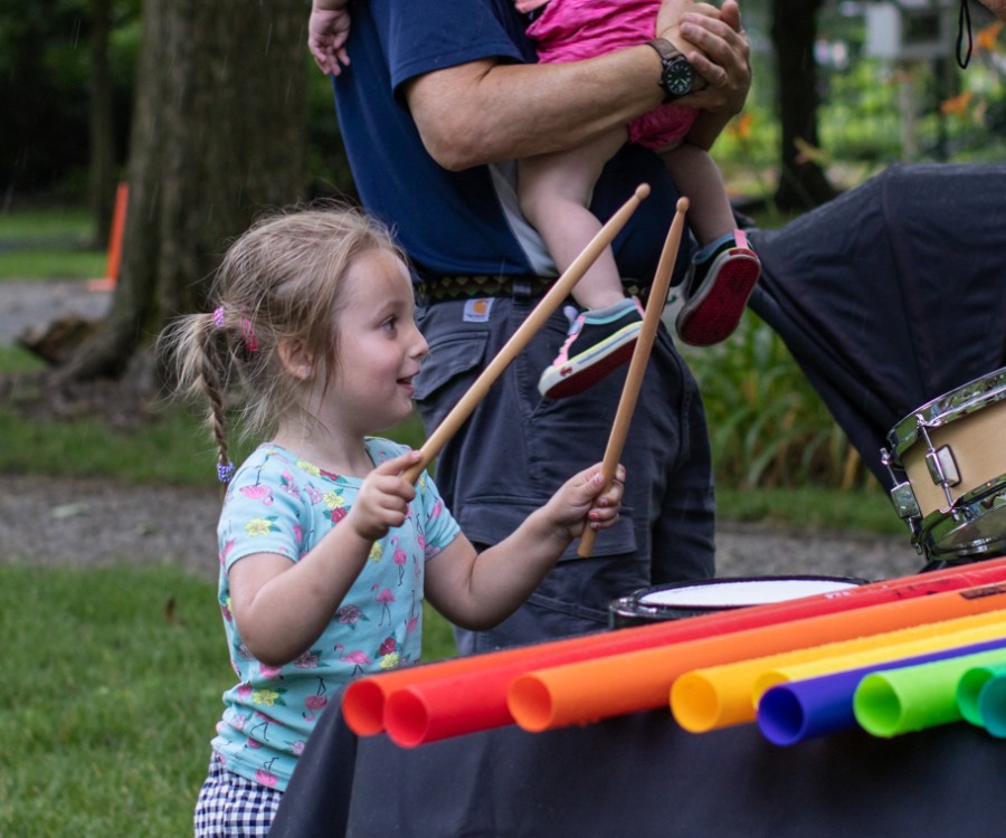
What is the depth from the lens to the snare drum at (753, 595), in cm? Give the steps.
Edge pixels: (609, 622), (864, 580)
Real span across the line of sight ≈ 20.5 cm
Span in the image = √((864 − 609)² + (622 − 580)²) = 258 px
Focal length ≈ 4730 px
Distance from the camera = focal length × real span / span in the image = 4730 × 20.5 / 258 = 375.8 cm
